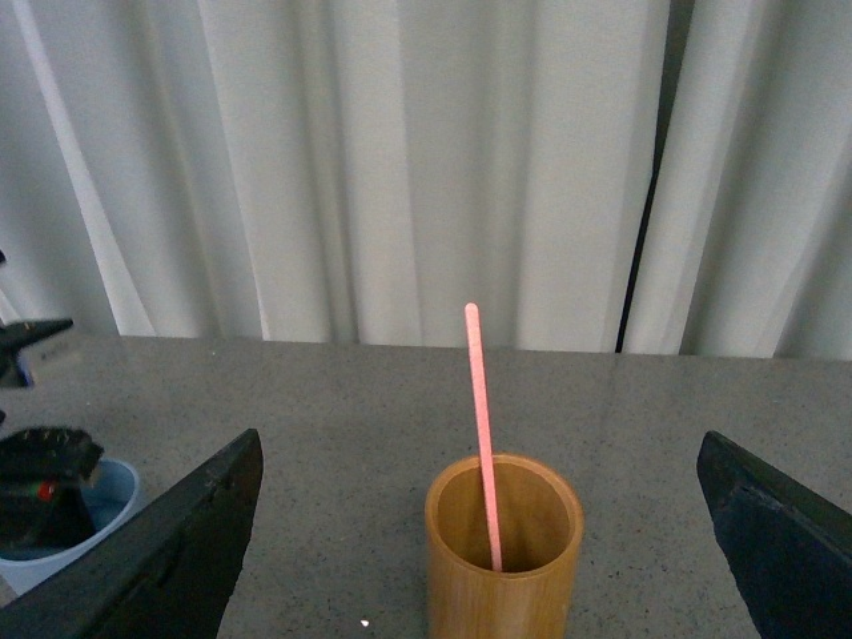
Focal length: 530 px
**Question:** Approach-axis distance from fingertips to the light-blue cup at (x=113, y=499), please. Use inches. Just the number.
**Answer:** 6.4

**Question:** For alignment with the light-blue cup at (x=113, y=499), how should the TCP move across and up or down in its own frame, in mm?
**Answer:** left 212 / down 199

